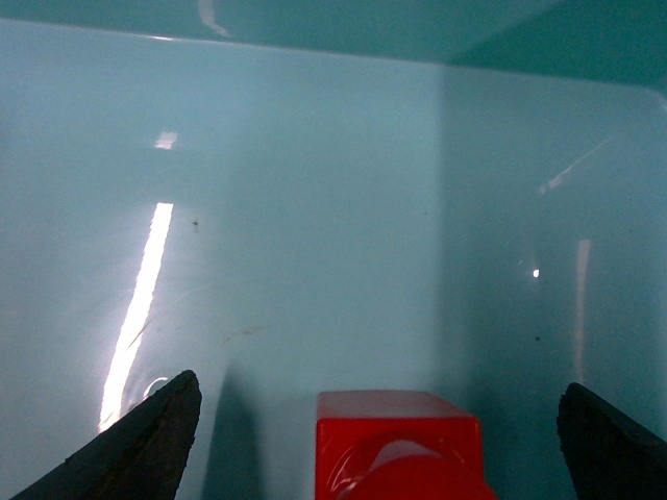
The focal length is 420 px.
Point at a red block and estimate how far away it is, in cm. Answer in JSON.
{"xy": [390, 445], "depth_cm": 7.6}
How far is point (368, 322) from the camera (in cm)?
11.4
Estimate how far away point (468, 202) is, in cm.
12.3
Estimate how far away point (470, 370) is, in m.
0.113
